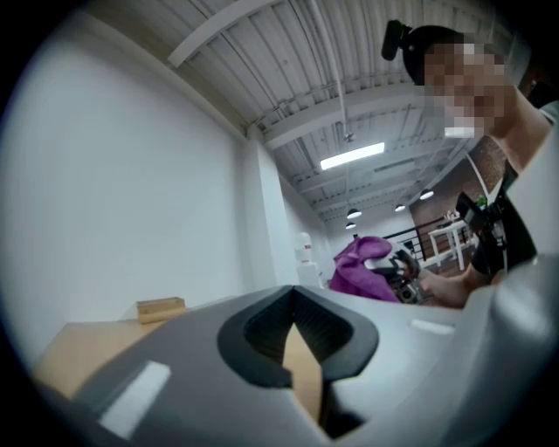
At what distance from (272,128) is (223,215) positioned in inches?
60.17

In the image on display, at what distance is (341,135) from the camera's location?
6.715ft

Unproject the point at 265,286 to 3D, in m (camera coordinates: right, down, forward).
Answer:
(-0.175, 0.578, 1.085)

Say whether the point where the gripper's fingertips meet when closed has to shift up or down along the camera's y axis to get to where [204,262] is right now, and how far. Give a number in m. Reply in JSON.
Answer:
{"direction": "down", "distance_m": 0.217}

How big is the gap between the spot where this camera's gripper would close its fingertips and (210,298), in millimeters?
898

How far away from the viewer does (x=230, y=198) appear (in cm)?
116.6

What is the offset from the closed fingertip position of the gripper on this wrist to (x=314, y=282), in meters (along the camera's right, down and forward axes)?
(0.385, 0.742, 1.491)

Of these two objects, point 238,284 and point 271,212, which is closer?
point 238,284

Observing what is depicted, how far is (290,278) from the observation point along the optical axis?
4.237 feet

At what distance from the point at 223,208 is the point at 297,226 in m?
1.833

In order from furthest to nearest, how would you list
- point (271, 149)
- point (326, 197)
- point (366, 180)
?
point (326, 197)
point (366, 180)
point (271, 149)

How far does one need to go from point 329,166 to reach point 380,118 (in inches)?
53.67

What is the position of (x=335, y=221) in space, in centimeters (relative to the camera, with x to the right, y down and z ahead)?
(207.0, -2.5, 510.7)

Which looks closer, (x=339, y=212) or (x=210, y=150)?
(x=210, y=150)

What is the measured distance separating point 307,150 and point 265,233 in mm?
2012

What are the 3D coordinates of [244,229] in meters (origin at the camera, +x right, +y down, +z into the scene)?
(-0.390, 0.071, 1.248)

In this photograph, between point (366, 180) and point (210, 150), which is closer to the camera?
point (210, 150)

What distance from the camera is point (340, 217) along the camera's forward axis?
5.053 metres

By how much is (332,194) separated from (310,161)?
2053mm

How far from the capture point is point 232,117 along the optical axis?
1.299 metres

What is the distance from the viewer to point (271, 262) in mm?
1106

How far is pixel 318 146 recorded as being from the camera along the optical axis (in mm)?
2270

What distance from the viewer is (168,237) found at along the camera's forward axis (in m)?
0.597

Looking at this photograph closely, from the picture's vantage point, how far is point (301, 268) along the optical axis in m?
1.682

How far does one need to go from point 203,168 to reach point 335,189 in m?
3.948

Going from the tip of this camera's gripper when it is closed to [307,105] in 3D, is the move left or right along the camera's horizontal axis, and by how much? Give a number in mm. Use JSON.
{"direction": "right", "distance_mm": 303}

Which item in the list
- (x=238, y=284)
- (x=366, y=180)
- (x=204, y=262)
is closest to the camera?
(x=204, y=262)
